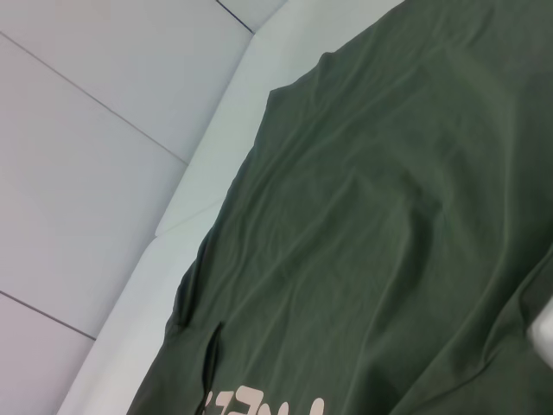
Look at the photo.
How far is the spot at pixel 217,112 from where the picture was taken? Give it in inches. 44.2 in
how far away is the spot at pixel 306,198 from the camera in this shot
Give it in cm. 51.9 cm
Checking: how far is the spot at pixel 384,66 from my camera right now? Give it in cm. 54.3 cm
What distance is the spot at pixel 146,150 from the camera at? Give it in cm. 103.8 cm
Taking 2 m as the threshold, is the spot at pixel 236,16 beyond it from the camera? no
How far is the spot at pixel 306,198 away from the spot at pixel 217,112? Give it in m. 0.654 m
